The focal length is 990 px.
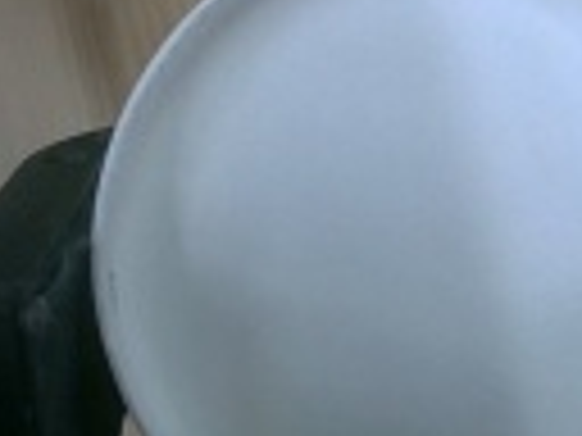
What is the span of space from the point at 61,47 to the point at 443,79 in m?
0.269

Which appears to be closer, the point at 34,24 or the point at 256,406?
the point at 256,406

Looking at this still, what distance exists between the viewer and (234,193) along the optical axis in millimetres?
82

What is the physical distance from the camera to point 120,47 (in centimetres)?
32.8

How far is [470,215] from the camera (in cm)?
8.0

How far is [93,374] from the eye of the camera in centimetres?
8.3

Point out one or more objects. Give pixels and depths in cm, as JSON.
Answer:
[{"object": "top cup", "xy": [443, 256], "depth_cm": 8.1}]

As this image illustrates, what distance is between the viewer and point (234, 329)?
3.21 inches

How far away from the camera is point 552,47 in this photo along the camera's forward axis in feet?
0.261

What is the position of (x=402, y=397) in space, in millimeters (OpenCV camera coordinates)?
(9, 14, 80)

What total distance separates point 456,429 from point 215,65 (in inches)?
1.40

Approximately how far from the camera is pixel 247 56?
0.083 m

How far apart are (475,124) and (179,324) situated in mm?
29

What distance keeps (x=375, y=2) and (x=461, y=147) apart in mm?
14

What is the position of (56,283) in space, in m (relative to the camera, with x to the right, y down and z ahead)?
(-0.017, 0.005, 0.076)

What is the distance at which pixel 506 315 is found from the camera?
3.14 inches
